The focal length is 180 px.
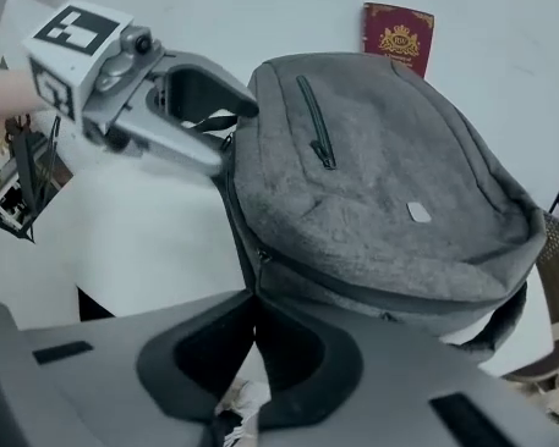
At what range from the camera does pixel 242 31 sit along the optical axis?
325 mm

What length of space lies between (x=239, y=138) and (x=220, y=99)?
0.157ft

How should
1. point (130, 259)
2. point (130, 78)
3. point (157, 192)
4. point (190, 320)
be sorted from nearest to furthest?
point (190, 320), point (130, 78), point (130, 259), point (157, 192)

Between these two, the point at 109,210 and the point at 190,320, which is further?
the point at 109,210

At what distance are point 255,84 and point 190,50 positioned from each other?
374mm

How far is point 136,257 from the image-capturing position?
182 mm

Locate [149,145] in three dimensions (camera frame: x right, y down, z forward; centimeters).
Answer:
(-9.6, -5.7, 11.0)

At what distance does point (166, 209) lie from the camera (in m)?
0.210

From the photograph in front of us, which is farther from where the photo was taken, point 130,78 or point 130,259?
point 130,259

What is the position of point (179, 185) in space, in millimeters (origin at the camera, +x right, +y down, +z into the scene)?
(-137, -51, 226)

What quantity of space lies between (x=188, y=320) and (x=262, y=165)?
0.140 metres

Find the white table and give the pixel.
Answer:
[546, 29]

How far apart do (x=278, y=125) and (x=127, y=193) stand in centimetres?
24.4

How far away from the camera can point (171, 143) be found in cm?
11.1

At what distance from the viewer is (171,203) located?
214mm

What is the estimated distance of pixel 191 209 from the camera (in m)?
0.210

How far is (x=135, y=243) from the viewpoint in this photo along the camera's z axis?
18.9cm

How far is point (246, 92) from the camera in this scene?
15.6 centimetres
